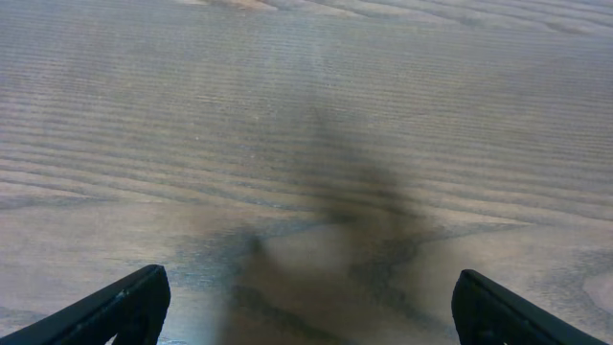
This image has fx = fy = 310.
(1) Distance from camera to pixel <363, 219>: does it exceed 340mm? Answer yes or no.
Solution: No
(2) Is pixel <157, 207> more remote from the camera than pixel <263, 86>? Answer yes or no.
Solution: No
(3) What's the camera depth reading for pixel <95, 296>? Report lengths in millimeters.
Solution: 71mm
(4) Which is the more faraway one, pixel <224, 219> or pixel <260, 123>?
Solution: Pixel <260, 123>
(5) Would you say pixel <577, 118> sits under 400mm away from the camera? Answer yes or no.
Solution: Yes
